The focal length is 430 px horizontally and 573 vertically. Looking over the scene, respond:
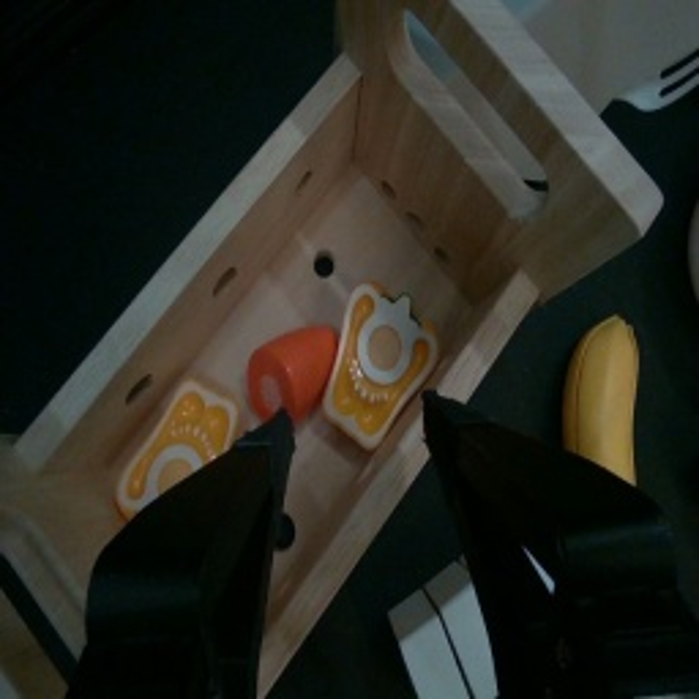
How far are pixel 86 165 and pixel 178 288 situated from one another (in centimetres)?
13.9

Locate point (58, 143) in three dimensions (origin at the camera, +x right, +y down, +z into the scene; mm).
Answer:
(-182, -98, 264)

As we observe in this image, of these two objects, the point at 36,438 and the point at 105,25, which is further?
the point at 105,25

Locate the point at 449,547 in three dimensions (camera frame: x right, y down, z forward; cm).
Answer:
(5.7, 8.5, 24.7)

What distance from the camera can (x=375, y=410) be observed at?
216 mm

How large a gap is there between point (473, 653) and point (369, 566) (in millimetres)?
69

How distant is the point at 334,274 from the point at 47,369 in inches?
6.83

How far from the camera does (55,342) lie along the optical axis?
0.251m

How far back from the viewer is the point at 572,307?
0.899 ft

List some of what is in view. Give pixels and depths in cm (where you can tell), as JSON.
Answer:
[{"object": "wooden crate", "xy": [520, 151]}, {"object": "banana", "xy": [607, 397], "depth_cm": 23.7}]

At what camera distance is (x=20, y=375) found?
0.248 m

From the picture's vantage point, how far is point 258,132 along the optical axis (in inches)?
10.56

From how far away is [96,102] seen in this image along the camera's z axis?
0.268 m

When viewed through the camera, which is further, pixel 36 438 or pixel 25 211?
pixel 25 211

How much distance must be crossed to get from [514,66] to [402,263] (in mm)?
122

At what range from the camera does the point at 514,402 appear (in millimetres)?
265

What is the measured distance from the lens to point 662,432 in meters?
0.269
